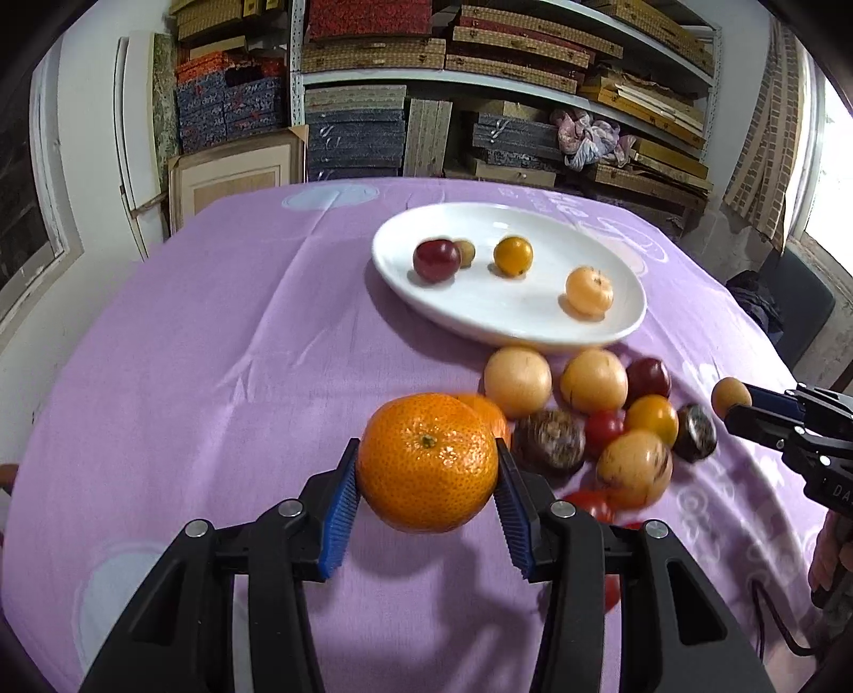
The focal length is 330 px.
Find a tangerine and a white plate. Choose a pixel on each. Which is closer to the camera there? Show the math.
Tangerine: pixel (427, 456), depth ~ 9.2 cm
White plate: pixel (484, 306), depth ~ 26.0 cm
Comparison: 9.2 < 26.0
Closer: tangerine
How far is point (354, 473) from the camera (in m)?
0.103
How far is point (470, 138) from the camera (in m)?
1.104
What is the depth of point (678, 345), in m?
0.264
